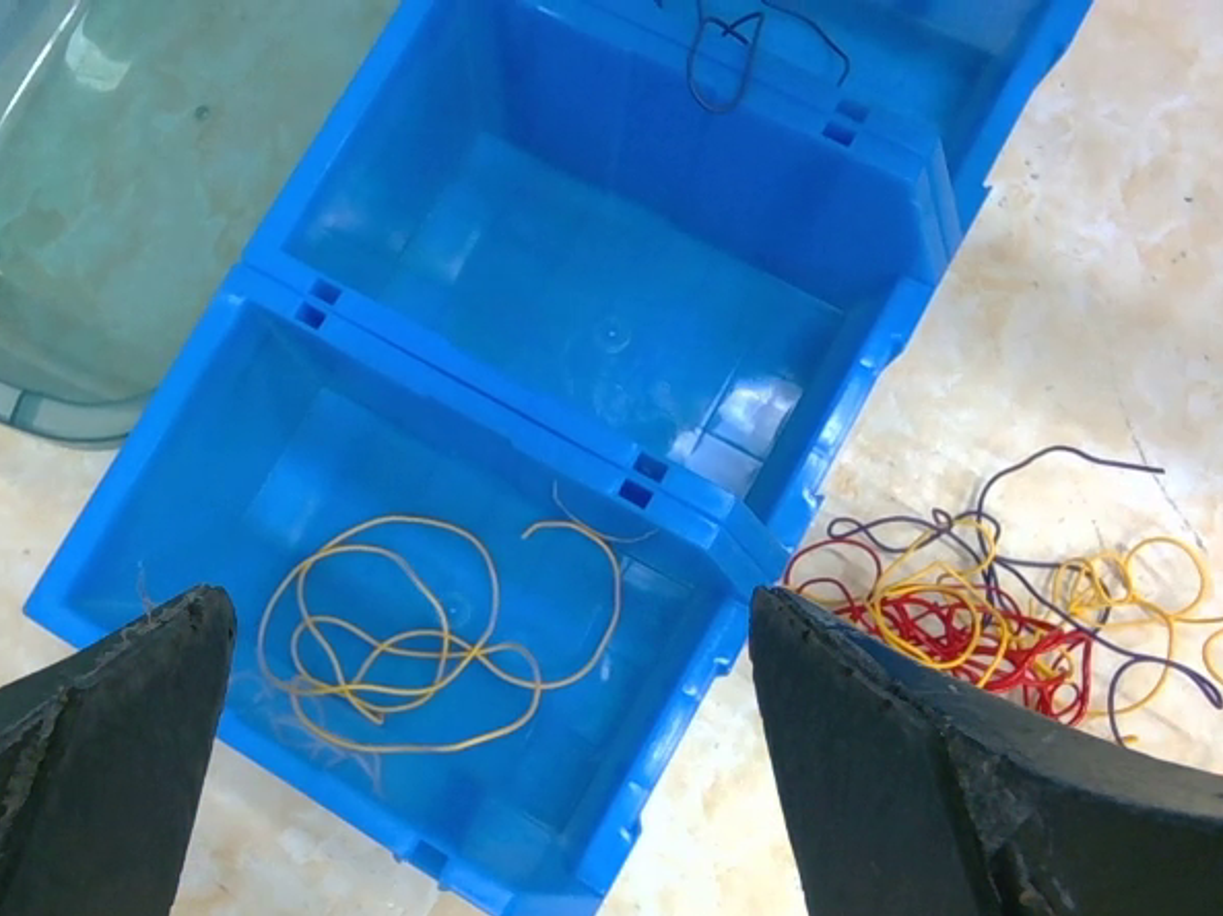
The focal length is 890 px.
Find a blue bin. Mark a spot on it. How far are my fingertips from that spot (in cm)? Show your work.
Where the fingertips would meet: pixel (486, 611), depth ≈ 14.9 cm
Blue bin: pixel (306, 434), depth ≈ 43.4 cm
Forward = object depth − fingertip depth = 43.4 − 14.9 = 28.5 cm
Right of the fingertips ≈ -8.8 cm
Down from the fingertips ≈ -4.9 cm
Straight-line distance = √(forward² + right² + down²) = √(28.5² + (-8.8)² + (-4.9)²) = 30.2 cm
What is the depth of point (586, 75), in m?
0.364
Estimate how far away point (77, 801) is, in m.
0.094
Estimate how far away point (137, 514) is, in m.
0.338
